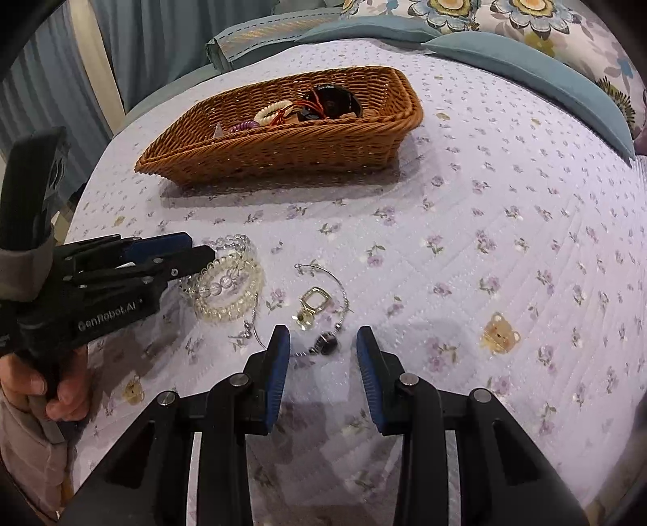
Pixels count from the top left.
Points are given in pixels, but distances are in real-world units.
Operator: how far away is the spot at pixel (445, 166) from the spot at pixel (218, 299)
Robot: Around 0.214 m.
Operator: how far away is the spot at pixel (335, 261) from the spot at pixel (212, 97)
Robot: Around 0.326 m.
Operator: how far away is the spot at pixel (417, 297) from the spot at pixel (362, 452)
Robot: Around 0.086 m.
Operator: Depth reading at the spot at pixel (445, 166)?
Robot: About 0.190 m from the camera.
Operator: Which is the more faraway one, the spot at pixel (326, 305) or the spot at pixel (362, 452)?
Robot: It's the spot at pixel (326, 305).
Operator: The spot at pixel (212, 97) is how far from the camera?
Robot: Looks like 0.277 m.
